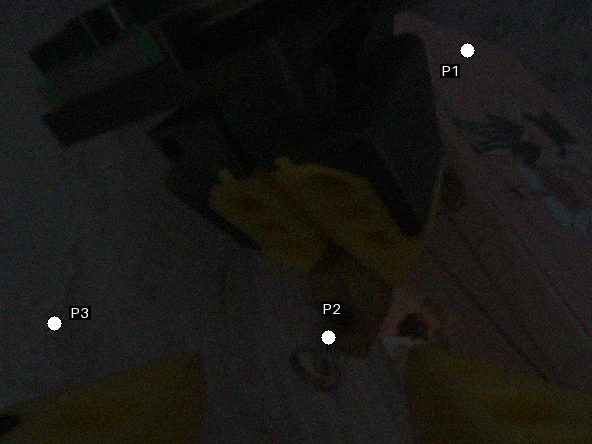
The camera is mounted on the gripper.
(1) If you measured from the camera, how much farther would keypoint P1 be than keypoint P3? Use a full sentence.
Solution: From the viewpoint, keypoint P1 is farther than keypoint P3 by approximately 0.107 m.
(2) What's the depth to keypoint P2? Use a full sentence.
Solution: Looking through the camera, keypoint P2 is about 0.120 m away.
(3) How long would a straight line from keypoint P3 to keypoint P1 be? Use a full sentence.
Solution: Going straight from keypoint P3 to keypoint P1 covers 0.252 m.
